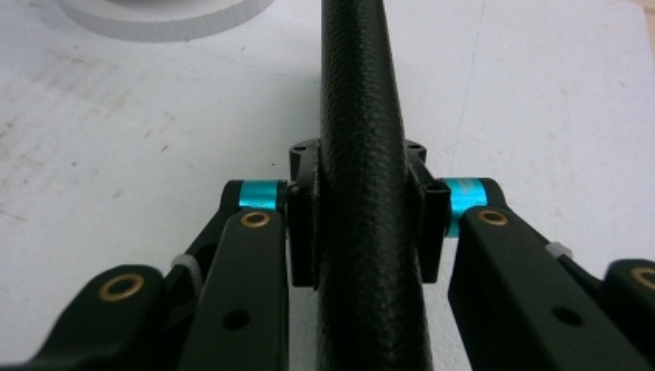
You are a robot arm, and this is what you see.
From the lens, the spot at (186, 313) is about 6.3 cm away.
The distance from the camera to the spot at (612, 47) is 24.4 cm.
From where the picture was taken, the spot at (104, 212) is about 15.8 cm away.
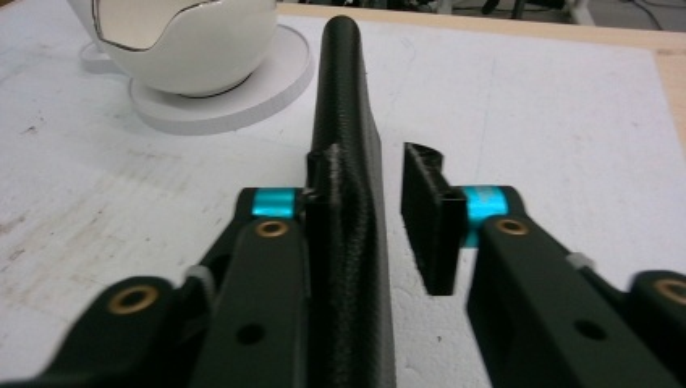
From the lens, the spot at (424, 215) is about 9.4 cm away.
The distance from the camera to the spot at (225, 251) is 7.7 cm.
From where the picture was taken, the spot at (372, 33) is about 36.1 cm away.
